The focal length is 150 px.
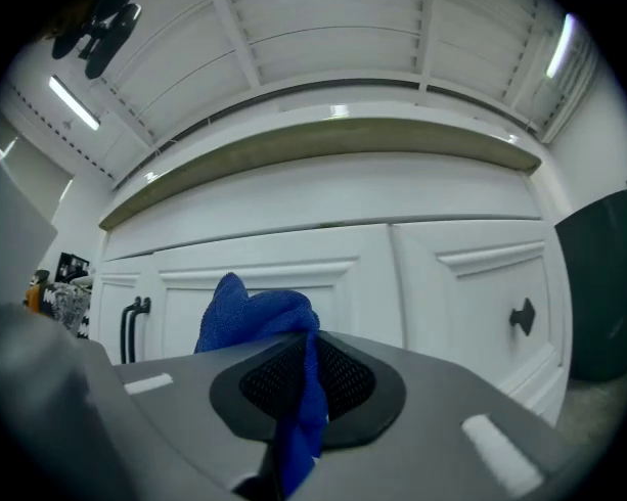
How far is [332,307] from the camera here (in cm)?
11.1

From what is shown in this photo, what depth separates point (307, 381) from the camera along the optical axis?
0.302 ft

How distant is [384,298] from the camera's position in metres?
0.106

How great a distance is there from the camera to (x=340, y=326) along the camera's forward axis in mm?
105

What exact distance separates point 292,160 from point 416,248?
158mm

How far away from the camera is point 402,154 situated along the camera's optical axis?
0.148 meters

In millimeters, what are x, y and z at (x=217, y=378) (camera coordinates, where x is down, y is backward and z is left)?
(51, -44, 38)

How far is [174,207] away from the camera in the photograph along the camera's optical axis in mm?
174

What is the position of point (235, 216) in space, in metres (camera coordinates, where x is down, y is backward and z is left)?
(-0.036, -0.148, 0.080)

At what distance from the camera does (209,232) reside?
147 millimetres

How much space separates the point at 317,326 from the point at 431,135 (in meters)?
0.226

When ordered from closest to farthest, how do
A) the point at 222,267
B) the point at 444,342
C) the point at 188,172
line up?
the point at 444,342
the point at 222,267
the point at 188,172

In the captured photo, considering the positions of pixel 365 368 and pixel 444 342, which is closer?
pixel 365 368

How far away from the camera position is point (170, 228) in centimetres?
16.1

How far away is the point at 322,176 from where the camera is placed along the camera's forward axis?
0.149 m

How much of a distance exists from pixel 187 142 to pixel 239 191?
233.4 centimetres

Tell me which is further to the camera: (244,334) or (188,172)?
(188,172)

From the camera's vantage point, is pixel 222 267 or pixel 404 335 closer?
pixel 404 335

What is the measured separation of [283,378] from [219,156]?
0.714 feet

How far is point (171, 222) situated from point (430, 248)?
297mm

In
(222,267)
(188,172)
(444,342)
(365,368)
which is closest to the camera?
(365,368)

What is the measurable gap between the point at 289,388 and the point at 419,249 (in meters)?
0.138

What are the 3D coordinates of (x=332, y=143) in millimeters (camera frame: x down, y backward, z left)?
(-115, -146, -21)
